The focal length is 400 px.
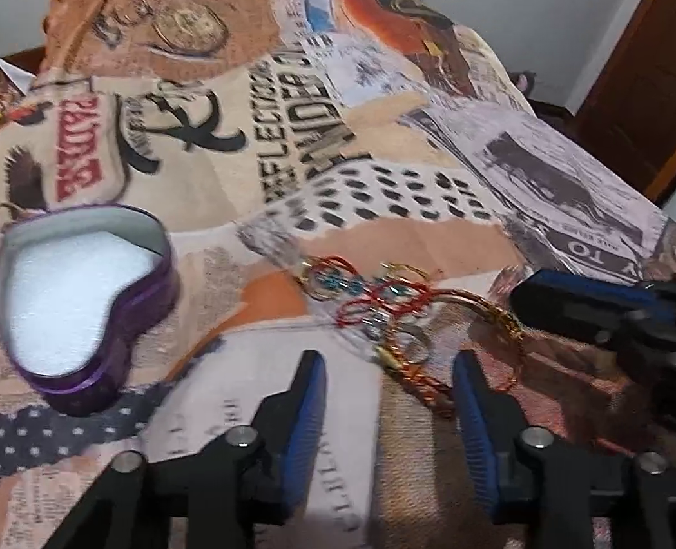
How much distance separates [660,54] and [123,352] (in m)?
2.226

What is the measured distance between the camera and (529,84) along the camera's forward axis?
55.19 inches

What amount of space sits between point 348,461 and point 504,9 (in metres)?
1.881

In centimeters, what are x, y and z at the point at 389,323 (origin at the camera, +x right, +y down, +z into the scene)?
(2.1, 2.0, 16.1)

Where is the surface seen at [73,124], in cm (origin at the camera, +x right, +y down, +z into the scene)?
(-21.6, -11.5, 24.8)

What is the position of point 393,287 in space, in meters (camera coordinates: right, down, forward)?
(0.024, 0.006, 0.173)

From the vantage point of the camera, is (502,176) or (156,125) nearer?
(156,125)

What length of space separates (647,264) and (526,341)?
18.5 centimetres

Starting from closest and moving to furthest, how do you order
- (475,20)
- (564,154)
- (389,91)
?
1. (389,91)
2. (564,154)
3. (475,20)

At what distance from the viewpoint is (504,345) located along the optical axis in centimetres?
15.8

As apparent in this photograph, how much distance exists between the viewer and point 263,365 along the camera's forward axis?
5.56 inches

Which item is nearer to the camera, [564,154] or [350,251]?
[350,251]

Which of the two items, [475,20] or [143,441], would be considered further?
[475,20]

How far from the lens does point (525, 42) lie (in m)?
1.514

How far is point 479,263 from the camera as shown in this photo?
192 millimetres

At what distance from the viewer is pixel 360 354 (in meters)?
0.151

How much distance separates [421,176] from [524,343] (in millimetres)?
120

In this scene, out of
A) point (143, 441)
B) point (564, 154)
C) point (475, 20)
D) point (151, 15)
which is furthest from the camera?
point (475, 20)

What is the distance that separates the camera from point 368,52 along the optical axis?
1.369 feet

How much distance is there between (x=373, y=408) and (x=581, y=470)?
0.083 m

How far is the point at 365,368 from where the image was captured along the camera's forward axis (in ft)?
0.482

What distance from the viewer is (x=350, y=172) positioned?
21.6 cm

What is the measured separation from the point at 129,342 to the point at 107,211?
7.1cm
